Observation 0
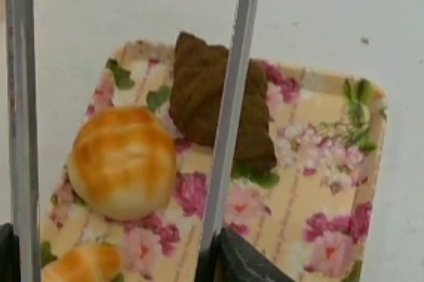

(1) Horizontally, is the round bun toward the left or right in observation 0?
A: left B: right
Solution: A
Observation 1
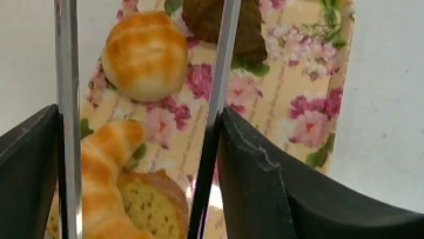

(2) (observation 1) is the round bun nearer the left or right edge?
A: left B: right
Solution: A
